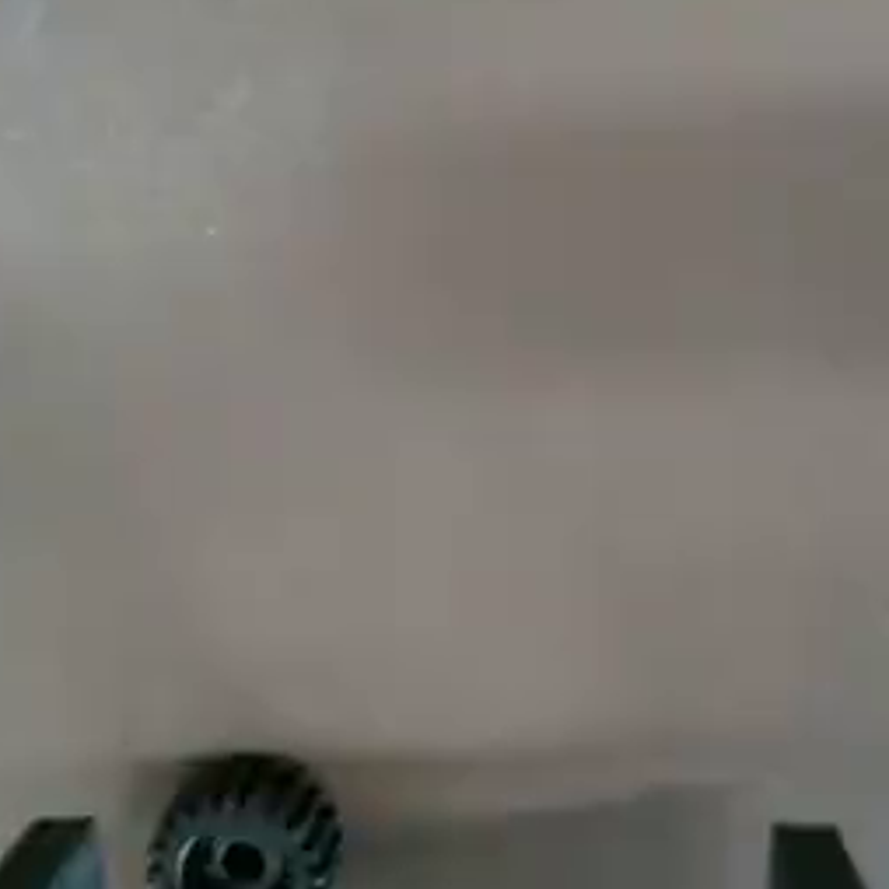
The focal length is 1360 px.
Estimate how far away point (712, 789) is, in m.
0.164
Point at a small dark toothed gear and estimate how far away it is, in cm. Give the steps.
Location: (246, 848)
Opposite edges: (148, 854), (341, 854)
Apparent size = 341 − 148 = 193 px
True size ≈ 2.2 cm
Depth = focal length × true size / apparent size = 1360 × 2.2 / 193 = 15.5 cm
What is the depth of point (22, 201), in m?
0.154
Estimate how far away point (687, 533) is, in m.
0.158
